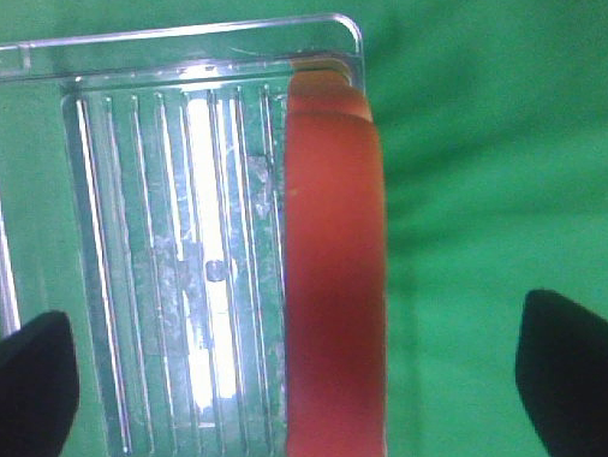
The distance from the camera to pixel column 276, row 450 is 27 cm.
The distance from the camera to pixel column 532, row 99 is 23 cm.
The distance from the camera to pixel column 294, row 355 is 11 cm.
